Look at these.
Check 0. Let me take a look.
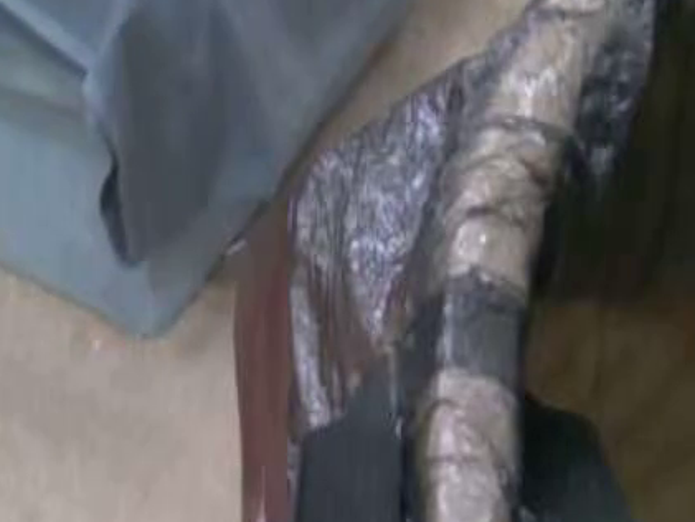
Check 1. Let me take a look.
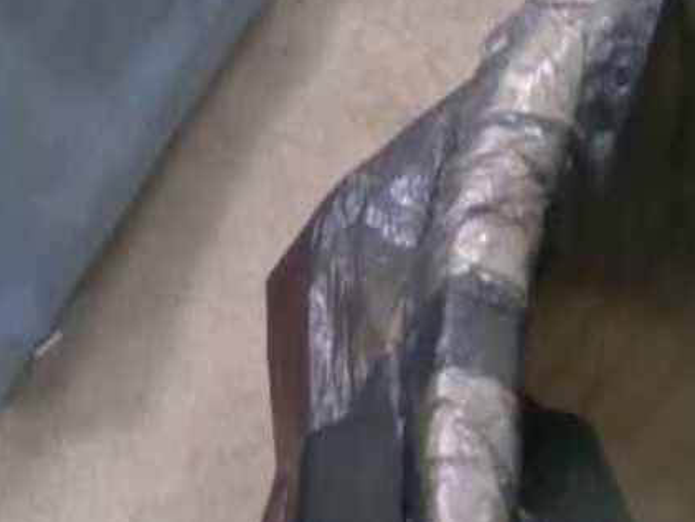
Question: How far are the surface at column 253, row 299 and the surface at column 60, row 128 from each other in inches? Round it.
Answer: Roughly 8 inches

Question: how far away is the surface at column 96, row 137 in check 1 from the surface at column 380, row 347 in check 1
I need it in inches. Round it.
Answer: Roughly 15 inches

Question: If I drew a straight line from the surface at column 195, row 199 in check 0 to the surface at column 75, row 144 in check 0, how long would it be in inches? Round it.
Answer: Roughly 4 inches

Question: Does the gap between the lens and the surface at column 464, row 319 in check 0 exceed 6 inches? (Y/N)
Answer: N

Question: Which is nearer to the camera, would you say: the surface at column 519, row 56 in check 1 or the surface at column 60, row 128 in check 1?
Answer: The surface at column 519, row 56 in check 1

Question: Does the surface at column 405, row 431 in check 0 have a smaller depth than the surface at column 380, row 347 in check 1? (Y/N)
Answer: Y

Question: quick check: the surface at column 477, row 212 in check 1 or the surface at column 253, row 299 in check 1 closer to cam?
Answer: The surface at column 477, row 212 in check 1

